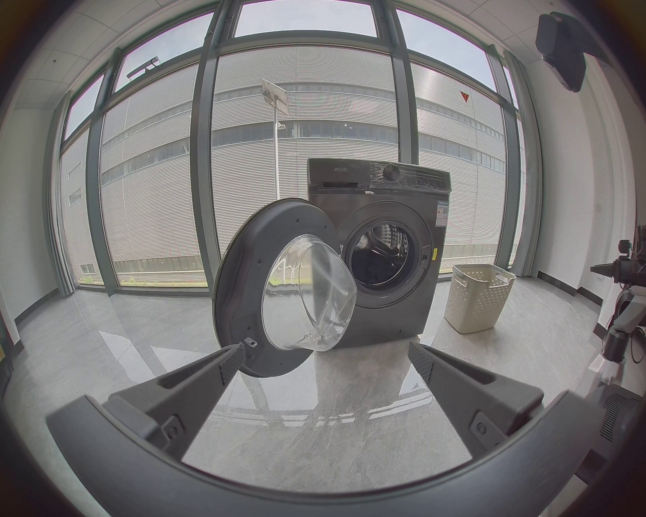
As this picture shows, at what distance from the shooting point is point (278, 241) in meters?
0.33

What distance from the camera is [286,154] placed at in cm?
108.9

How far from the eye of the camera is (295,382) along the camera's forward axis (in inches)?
24.61

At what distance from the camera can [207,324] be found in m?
0.94

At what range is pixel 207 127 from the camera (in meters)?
0.91

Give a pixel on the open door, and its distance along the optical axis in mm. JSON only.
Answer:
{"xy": [283, 289], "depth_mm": 342}

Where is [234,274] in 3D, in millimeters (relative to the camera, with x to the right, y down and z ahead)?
(-142, 27, 267)

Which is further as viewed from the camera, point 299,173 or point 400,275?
point 299,173

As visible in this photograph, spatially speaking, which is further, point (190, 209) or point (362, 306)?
point (190, 209)

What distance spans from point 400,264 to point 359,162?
487 mm

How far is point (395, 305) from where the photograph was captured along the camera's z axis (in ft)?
2.43

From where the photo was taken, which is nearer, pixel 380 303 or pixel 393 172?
pixel 393 172

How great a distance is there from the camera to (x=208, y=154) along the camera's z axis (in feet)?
3.28

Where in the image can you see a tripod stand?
(622,304)

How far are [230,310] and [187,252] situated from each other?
1355mm

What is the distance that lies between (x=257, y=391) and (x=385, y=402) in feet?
1.64

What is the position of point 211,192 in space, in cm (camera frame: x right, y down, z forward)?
(-80.3, -47.9, 109.4)

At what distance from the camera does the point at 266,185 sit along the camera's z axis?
1.14 m

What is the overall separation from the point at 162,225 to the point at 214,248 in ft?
1.85
